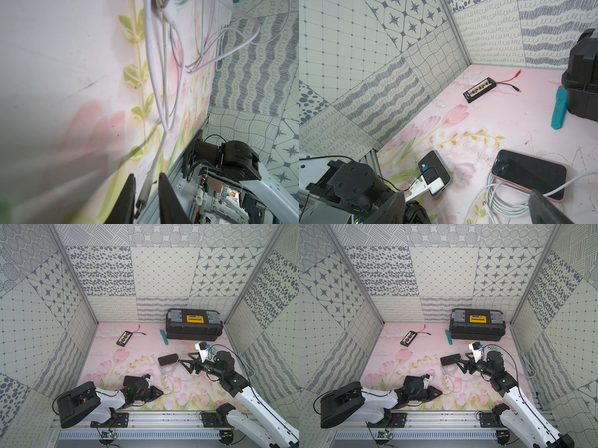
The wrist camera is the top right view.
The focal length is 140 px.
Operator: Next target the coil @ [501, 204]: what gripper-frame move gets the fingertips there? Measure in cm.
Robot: 7.9 centimetres to the right, 20.4 centimetres down, 13.3 centimetres forward
